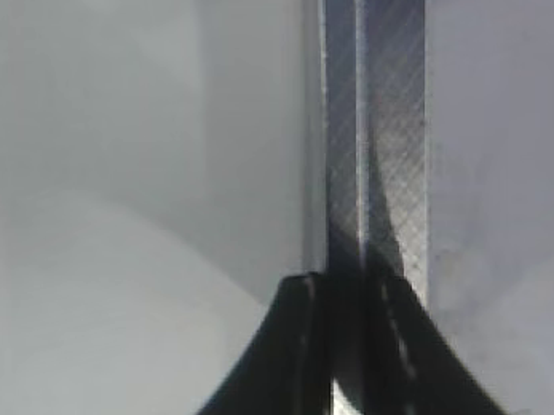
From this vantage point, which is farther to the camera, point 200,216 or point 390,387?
point 200,216

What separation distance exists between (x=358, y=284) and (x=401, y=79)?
0.030 m

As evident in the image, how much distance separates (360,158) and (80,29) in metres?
0.041

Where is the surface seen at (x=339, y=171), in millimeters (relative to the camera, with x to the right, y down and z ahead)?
(9, -5, 107)

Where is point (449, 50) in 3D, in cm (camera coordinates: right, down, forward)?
(2.3, -2.1, 10.4)

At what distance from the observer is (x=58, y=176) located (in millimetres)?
112

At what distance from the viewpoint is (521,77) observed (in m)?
0.106

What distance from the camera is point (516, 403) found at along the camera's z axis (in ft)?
0.412

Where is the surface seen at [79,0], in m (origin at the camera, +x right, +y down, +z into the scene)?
(-0.026, -0.027, 0.104)

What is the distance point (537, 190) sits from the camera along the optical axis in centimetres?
11.2

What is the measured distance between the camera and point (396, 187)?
11.0 cm

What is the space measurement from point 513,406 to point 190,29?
76 mm

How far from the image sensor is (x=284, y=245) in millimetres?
119

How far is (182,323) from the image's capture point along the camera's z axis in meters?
0.121

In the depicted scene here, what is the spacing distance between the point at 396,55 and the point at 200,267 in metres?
0.043

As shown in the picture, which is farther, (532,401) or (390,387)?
(532,401)

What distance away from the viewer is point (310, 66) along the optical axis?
0.105 m

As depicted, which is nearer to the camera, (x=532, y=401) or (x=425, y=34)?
(x=425, y=34)

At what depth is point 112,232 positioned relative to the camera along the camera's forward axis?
115 mm

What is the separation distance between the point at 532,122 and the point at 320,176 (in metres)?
0.031

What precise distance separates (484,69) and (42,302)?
2.79 inches
